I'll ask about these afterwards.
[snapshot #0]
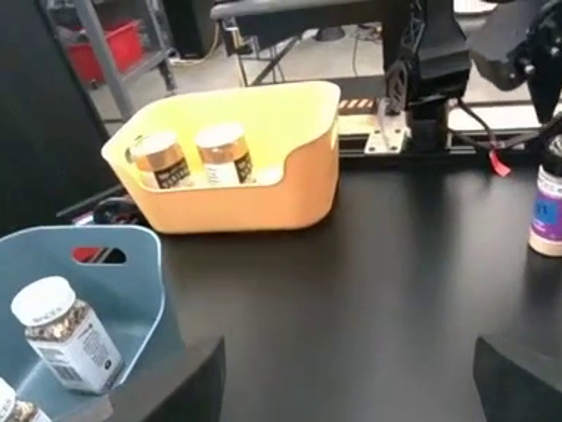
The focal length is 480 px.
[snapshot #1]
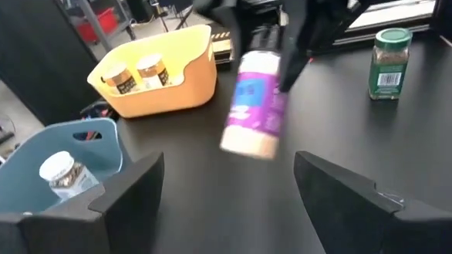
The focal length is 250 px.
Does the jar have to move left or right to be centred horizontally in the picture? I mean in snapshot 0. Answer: right
